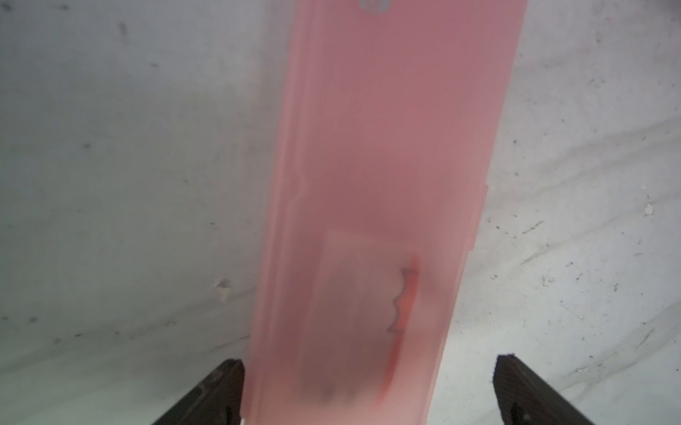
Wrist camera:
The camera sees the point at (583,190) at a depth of 12cm.
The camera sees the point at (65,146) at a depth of 8cm.
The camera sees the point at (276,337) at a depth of 10cm.
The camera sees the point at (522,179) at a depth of 11cm.
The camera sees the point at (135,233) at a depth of 9cm.
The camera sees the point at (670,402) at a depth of 19cm.
